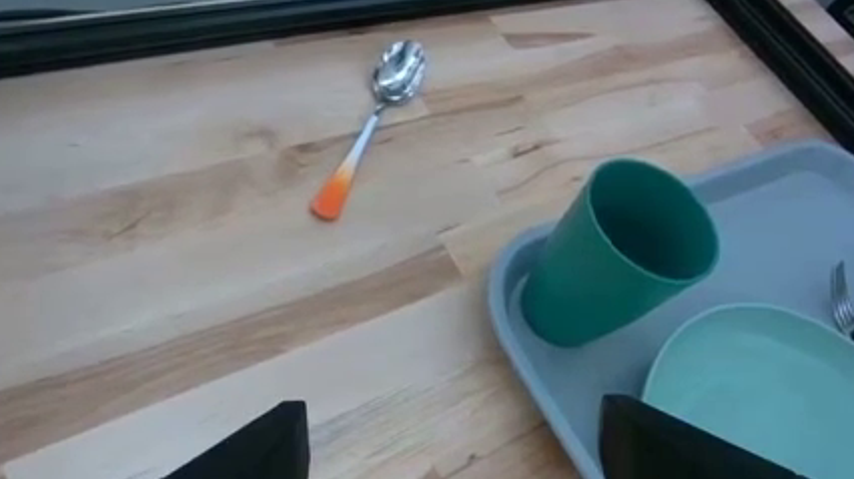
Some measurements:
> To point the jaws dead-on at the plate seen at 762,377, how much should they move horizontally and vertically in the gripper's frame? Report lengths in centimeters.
right 23.8 centimeters; down 13.4 centimeters
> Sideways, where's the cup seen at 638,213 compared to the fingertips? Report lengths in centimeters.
right 13.1 centimeters
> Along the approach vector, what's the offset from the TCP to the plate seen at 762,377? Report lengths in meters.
0.299 meters
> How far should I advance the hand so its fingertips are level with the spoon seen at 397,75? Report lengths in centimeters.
39.9 centimeters
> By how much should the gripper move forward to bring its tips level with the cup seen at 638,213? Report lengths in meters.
0.276 meters
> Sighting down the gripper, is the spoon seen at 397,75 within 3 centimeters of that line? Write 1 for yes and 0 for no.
0
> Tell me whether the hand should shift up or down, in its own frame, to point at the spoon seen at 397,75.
up
